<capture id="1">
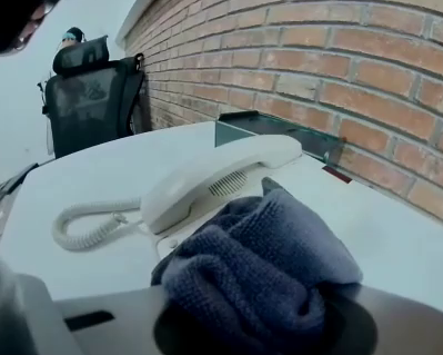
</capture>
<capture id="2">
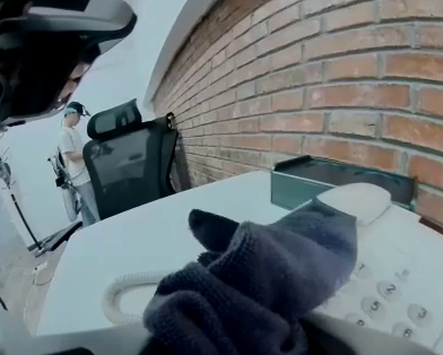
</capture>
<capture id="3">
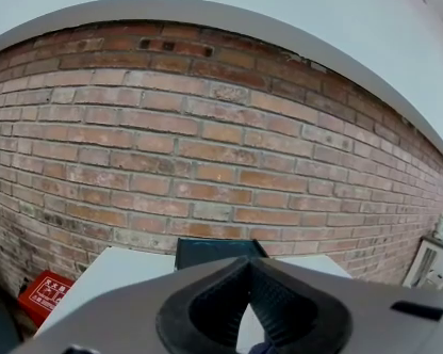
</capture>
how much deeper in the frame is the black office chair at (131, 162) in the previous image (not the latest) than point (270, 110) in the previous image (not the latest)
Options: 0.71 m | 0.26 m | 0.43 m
0.43 m
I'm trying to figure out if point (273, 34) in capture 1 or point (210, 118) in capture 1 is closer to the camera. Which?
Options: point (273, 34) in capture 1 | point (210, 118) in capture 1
point (273, 34) in capture 1
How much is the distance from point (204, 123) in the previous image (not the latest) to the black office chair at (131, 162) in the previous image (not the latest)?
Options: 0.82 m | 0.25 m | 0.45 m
0.45 m
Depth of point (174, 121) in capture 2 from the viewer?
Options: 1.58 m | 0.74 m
1.58 m
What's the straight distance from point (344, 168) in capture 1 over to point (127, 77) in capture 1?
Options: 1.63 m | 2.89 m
1.63 m
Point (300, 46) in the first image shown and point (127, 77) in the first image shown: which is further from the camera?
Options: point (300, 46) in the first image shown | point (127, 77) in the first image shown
point (127, 77) in the first image shown
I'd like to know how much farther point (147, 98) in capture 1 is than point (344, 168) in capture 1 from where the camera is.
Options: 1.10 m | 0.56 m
1.10 m
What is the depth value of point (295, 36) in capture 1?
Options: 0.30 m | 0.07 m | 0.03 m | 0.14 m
0.30 m
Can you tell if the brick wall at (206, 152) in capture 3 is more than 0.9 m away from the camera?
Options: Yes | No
No
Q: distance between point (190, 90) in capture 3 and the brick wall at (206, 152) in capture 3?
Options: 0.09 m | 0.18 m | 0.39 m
0.18 m
